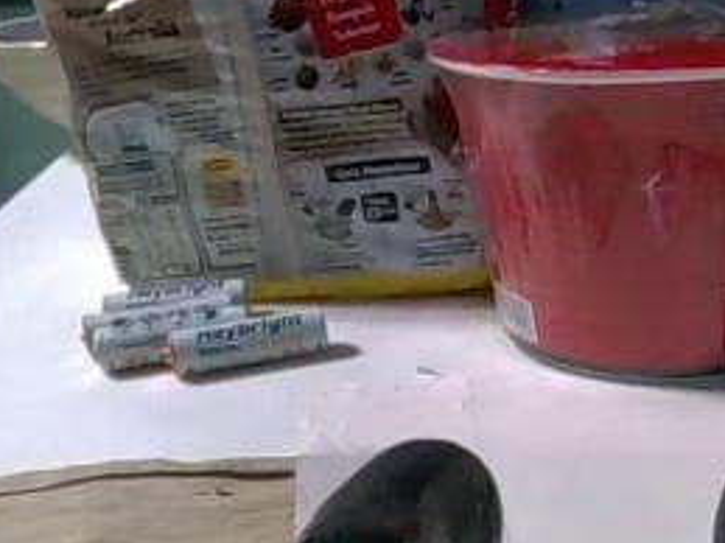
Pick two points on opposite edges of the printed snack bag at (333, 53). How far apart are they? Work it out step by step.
Actual span ≈ 15.3 cm
Edge pixels: (73, 130), (508, 3)
Apparent span = √((508 - 73)² + (130 - 3)²) = 453 px
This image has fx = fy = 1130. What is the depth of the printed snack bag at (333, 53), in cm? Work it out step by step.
Depth = focal length · actual span / apparent span = 1130 · 15.3 / 453 = 38.2 cm
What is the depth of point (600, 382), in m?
0.322
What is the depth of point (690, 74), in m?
0.267
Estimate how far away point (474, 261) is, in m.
0.383
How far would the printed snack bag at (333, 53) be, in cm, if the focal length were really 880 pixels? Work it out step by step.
Depth = focal length · actual span / apparent span = 880 · 15.3 / 453 = 29.7 cm
